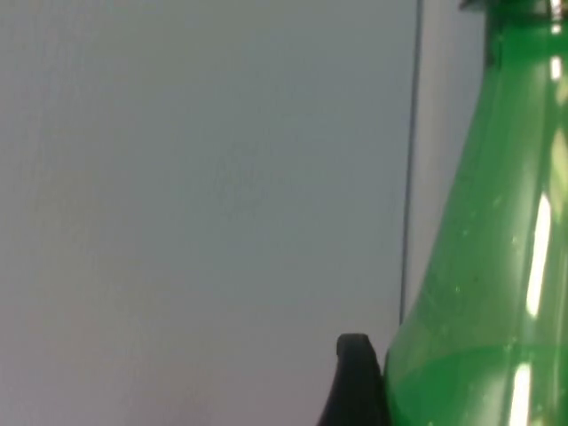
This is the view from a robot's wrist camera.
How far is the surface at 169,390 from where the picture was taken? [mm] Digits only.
154
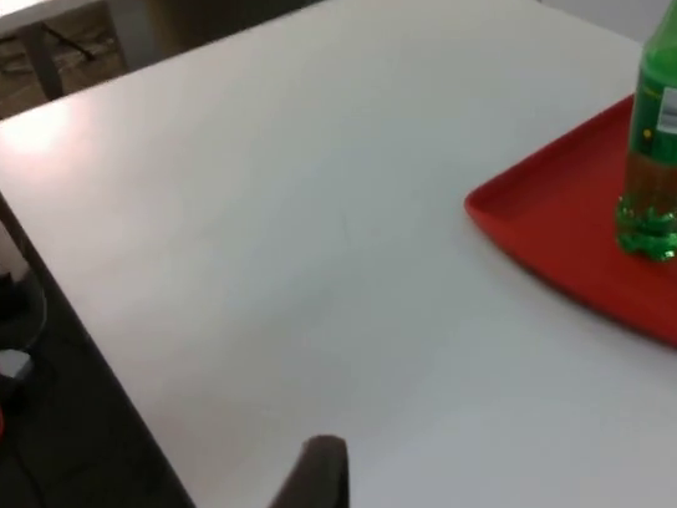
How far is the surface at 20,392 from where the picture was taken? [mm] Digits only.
1571
